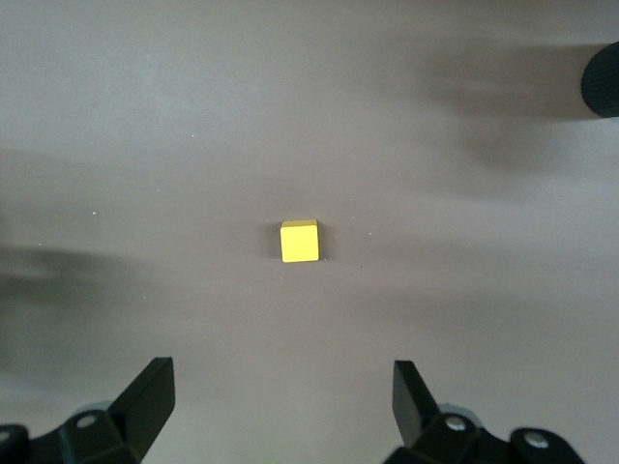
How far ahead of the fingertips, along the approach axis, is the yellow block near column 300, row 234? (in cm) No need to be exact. About 35cm along the axis.
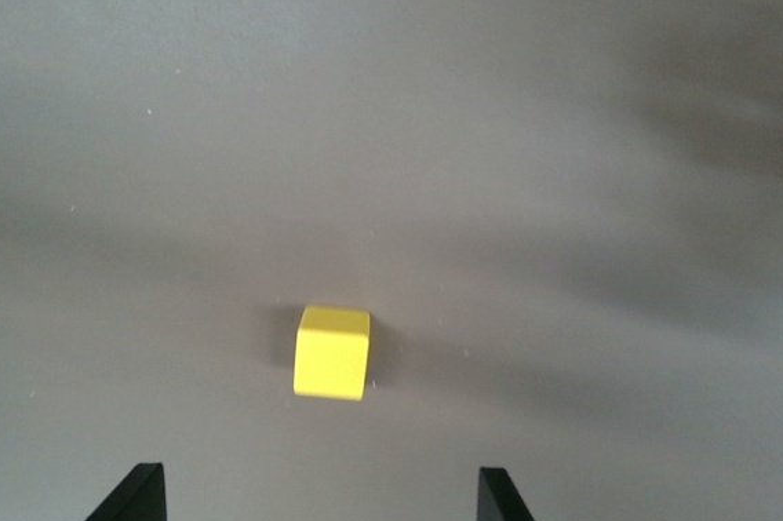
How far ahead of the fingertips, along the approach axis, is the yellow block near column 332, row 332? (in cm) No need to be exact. About 21cm along the axis.
